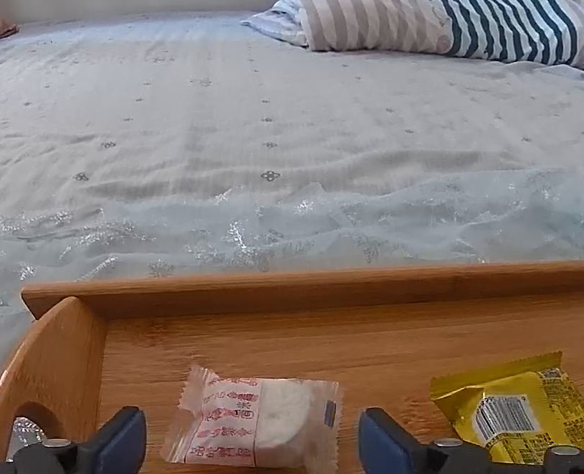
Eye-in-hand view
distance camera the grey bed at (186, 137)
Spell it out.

Fifty centimetres.

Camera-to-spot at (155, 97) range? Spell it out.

Sixty-three centimetres.

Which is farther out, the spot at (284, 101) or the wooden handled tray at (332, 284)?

The spot at (284, 101).

